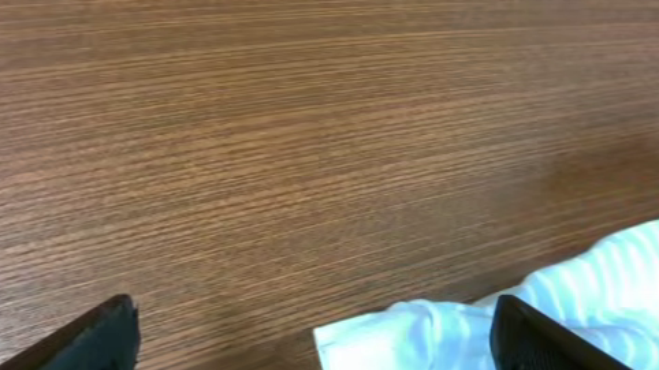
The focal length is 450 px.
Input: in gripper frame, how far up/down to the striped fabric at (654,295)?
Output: 5.3 centimeters down
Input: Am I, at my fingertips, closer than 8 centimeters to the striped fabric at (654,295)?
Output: nope
